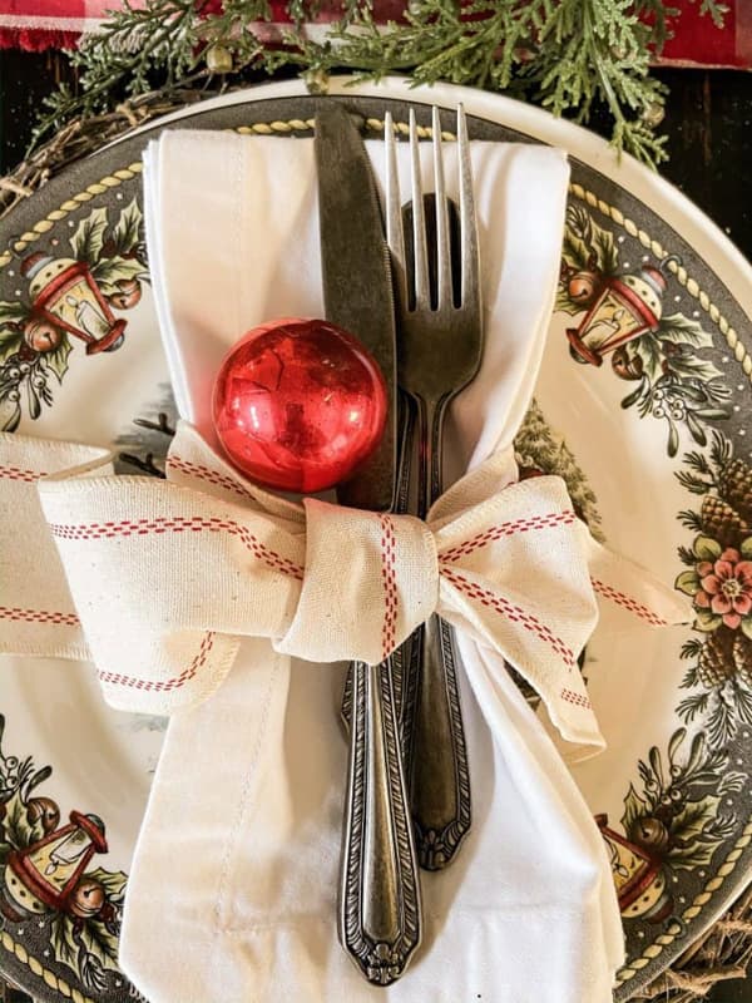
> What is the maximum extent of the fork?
8.1 in
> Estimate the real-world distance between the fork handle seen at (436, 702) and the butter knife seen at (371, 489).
2.4 in
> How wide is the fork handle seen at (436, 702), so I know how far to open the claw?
0.6 in
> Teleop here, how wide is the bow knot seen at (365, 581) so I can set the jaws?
1.6 in
